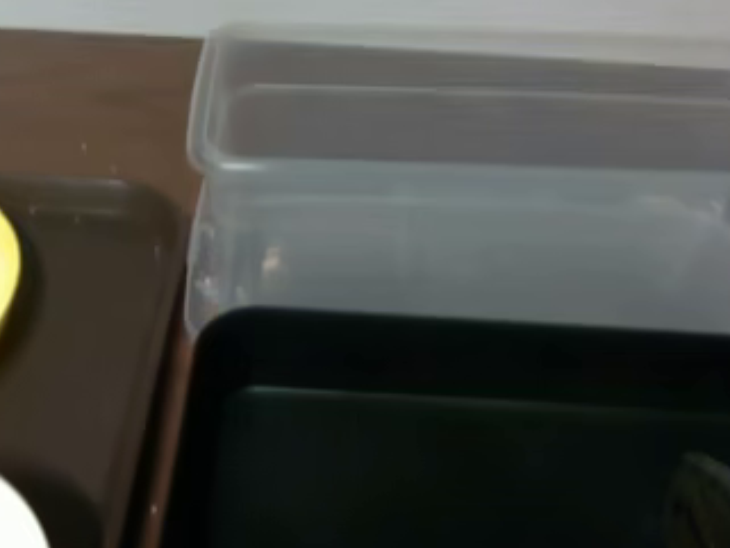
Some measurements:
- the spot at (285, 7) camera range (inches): 22.6
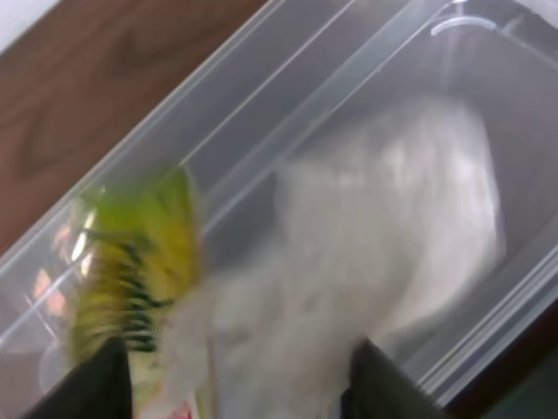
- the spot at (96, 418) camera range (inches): 2.9
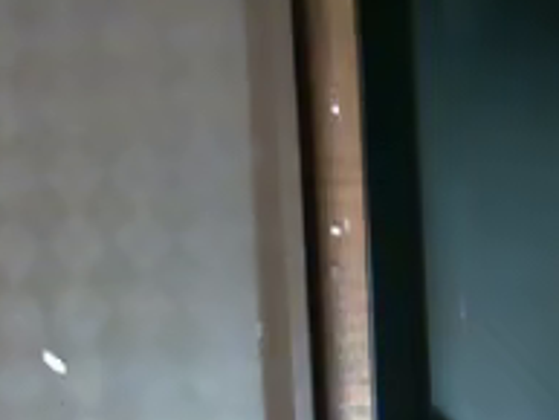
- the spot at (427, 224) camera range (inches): 9.1
